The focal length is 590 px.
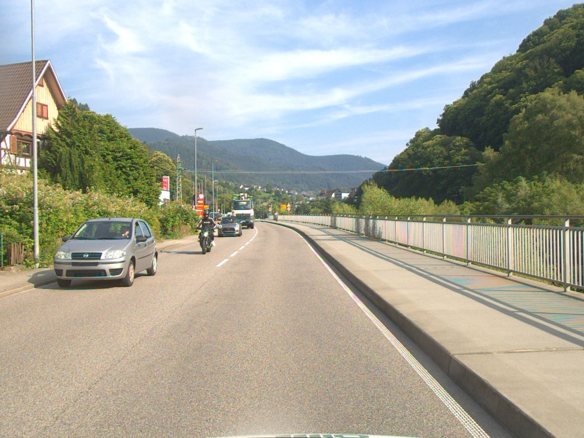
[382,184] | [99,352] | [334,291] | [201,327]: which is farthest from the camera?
[382,184]

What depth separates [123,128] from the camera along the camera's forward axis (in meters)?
44.2

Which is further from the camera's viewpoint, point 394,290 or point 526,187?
point 526,187

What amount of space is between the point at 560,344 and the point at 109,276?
9.87 m

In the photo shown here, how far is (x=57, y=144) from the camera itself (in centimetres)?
3864

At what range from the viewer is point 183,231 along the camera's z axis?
42155mm

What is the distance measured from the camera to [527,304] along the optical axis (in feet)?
27.8

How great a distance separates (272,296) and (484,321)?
15.4 feet

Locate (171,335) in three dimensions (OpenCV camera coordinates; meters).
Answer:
(-1.53, 1.41, 7.52)

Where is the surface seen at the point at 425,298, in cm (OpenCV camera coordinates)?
(212, 119, 937)

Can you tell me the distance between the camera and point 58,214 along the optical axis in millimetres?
18348

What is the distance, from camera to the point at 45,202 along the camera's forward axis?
17085mm

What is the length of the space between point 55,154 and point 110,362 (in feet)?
116

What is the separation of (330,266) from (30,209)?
8829 mm

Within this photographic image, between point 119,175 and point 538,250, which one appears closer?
point 538,250

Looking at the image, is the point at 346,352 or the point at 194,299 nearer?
the point at 346,352

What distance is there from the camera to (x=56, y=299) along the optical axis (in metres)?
10.9

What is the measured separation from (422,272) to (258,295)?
153 inches

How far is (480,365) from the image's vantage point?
533 centimetres

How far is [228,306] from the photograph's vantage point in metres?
9.93

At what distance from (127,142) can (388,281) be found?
117 ft

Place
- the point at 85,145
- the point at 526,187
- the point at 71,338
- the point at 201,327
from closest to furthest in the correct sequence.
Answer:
1. the point at 71,338
2. the point at 201,327
3. the point at 85,145
4. the point at 526,187

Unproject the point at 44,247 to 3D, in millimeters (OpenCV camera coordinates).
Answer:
(-7204, 782, 17167)
